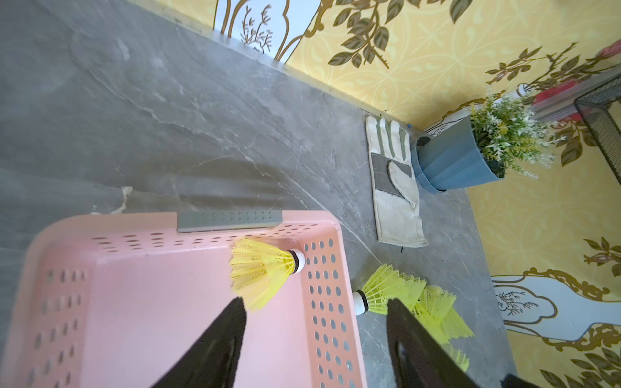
the blue pot at (449, 165) side relative to gripper (left/right): right
the pink perforated plastic storage box at (126, 283) sideways distance from gripper: 158mm to the left
TCP to the pink perforated plastic storage box at (126, 283) along tool axis: 67mm
